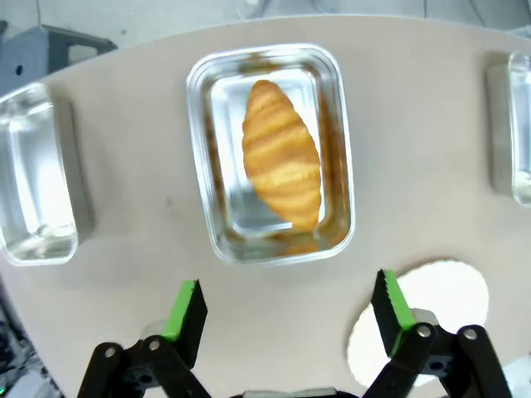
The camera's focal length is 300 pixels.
the bread_width (centimeters) ... 6.4
the container near column 247, row 234 width (real) (centimeters) ... 12.8
the container near column 247, row 234 vs the bread bigger ... container
camera-nearest of the bread and the container near column 247, row 234 ... bread
